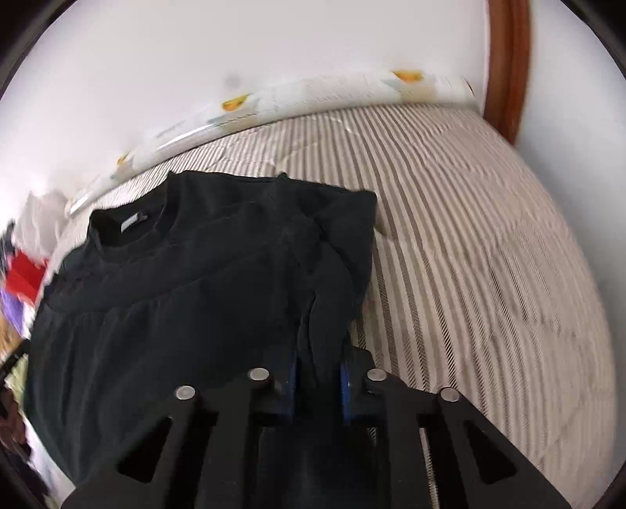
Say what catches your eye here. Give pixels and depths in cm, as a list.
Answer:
- sweater (176, 294): 14.6 cm

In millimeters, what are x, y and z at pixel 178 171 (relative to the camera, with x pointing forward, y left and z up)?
(285, 194, 135)

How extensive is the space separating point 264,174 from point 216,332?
0.164m

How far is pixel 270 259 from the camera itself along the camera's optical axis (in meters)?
0.148

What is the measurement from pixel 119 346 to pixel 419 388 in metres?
0.205

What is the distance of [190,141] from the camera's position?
0.298 m

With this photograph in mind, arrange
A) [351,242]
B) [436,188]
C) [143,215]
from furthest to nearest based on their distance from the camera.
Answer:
[143,215], [436,188], [351,242]

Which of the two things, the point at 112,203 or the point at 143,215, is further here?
the point at 112,203

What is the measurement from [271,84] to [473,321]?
37.7cm

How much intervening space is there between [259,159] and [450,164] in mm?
200

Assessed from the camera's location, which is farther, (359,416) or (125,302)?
(125,302)

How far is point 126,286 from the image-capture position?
0.528ft

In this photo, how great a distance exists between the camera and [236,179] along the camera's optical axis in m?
0.210

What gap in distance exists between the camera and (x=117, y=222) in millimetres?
232

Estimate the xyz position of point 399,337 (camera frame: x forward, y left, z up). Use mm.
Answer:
(126, -48, -40)

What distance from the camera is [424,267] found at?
0.474 ft

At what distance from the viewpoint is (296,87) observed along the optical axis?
10.32 inches

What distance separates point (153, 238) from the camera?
0.191m
